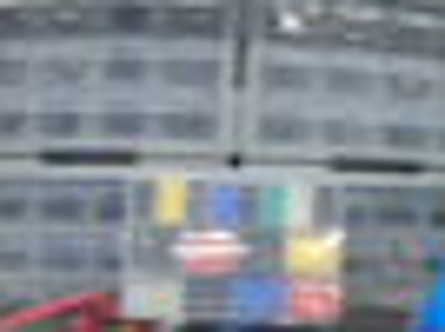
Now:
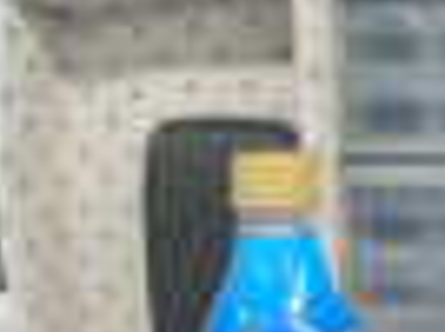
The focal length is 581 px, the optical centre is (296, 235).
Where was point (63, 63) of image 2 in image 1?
out of view
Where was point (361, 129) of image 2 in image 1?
out of view
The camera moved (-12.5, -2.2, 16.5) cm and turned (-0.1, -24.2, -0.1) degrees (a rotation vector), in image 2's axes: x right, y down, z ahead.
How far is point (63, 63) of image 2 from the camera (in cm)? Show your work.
Same point in image 1: out of view, so can't triangulate
Estimated depth: about 45.4 cm
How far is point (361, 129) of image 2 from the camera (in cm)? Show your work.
Same point in image 1: out of view, so can't triangulate
Estimated depth: about 42.2 cm
